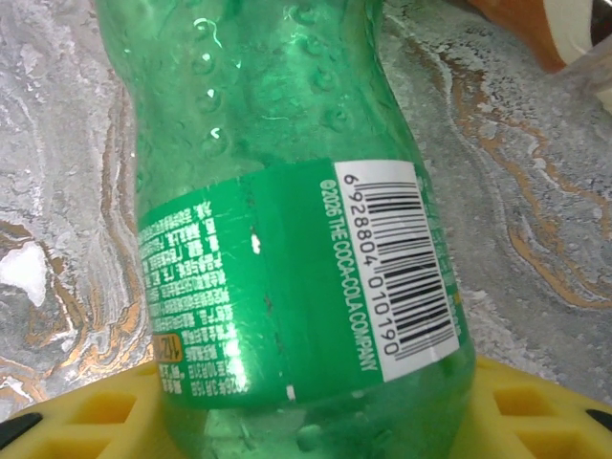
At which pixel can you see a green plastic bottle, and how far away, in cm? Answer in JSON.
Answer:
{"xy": [287, 239], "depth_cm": 5.4}

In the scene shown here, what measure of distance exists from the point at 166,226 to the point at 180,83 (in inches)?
0.96

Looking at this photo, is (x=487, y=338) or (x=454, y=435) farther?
(x=487, y=338)

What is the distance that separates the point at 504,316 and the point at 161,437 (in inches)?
3.56

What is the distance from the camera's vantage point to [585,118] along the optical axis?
10.6 cm

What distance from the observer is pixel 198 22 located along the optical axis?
6.2 cm

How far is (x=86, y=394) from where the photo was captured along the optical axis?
7.1cm

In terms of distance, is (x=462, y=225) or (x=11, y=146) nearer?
(x=462, y=225)

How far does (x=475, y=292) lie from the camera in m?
0.105

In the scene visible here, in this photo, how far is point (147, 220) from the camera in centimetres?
6.4

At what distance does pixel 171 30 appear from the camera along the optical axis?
0.064m

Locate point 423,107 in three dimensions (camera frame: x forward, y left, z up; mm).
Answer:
(112, -35, 37)

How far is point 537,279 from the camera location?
0.103 m

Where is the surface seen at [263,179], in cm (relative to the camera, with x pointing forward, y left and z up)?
(5.6, 0.7, 0.8)

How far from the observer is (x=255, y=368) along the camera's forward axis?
53mm

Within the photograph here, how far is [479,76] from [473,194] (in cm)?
3.6

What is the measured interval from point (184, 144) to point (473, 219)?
3.26 inches

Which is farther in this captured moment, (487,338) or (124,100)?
(124,100)
